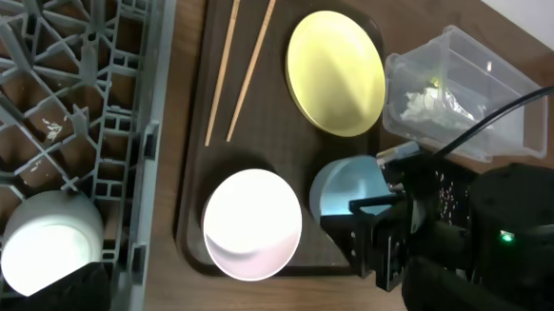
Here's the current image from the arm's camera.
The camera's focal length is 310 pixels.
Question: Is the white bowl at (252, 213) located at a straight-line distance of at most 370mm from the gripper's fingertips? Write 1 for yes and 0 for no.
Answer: 1

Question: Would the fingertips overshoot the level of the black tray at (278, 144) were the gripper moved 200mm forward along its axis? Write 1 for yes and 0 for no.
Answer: 0

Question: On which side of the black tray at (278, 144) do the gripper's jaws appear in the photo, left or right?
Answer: left

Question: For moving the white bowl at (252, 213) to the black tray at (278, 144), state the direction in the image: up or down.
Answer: up

